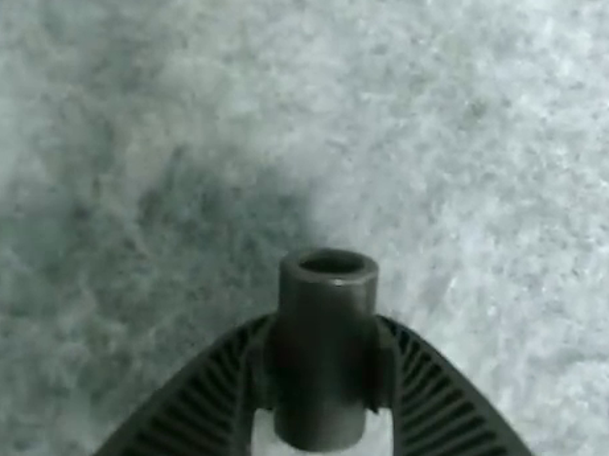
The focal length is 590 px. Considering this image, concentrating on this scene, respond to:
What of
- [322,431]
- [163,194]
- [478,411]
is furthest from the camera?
[163,194]

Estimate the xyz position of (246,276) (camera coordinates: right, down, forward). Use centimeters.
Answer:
(-1.3, 1.1, 13.5)

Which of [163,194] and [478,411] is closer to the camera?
[478,411]

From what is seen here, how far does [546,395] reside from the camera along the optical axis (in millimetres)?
140

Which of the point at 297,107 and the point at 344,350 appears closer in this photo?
the point at 344,350

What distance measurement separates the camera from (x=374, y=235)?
0.141m

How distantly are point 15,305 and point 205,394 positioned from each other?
0.051 m

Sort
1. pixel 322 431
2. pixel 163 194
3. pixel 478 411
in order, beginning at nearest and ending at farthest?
1. pixel 478 411
2. pixel 322 431
3. pixel 163 194

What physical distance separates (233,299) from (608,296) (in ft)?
0.310

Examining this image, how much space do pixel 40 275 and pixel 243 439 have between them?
0.193 feet

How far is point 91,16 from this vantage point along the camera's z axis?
142mm

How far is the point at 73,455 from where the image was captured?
0.123 m

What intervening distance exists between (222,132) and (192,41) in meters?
0.024

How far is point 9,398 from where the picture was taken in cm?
12.3

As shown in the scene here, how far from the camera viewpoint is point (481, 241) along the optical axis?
0.145m

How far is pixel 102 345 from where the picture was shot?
12.8 cm

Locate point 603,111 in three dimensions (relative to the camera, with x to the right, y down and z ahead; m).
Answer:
(0.082, -0.032, 0.158)

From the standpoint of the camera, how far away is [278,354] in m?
0.114

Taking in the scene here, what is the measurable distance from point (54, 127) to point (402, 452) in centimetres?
10.0

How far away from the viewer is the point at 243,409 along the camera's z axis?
0.330ft

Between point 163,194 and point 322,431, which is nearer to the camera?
point 322,431

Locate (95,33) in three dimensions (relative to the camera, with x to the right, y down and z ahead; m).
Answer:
(-0.047, -0.044, 0.141)
